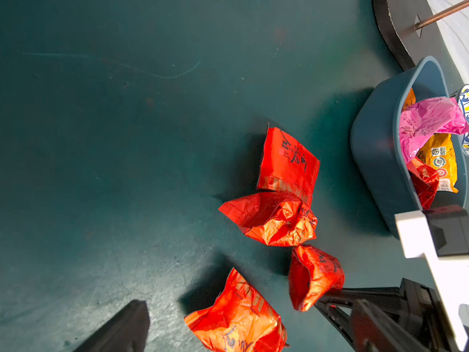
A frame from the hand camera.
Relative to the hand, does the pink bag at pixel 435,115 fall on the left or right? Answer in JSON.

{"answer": "right"}

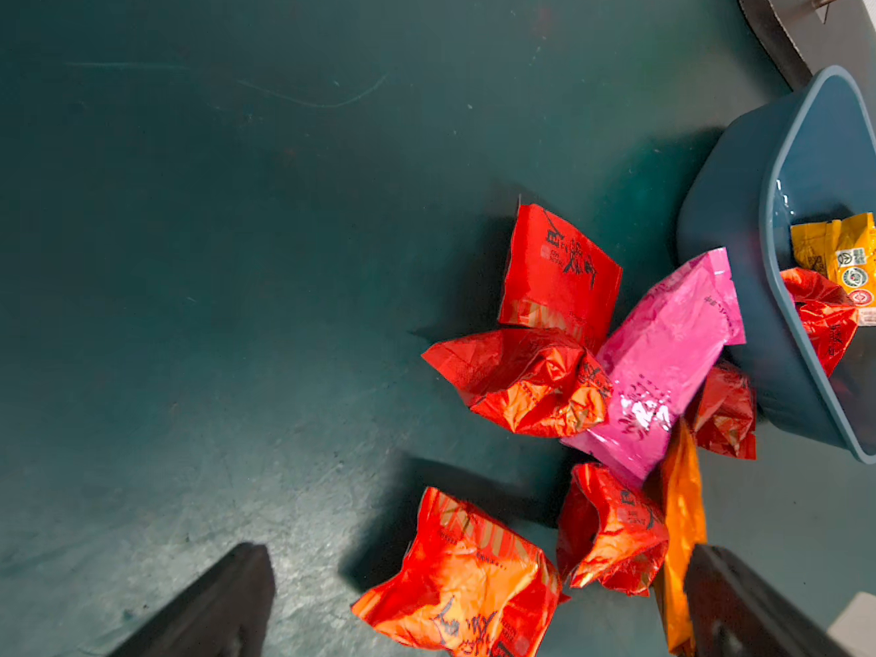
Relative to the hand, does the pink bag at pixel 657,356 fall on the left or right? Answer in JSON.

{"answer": "right"}

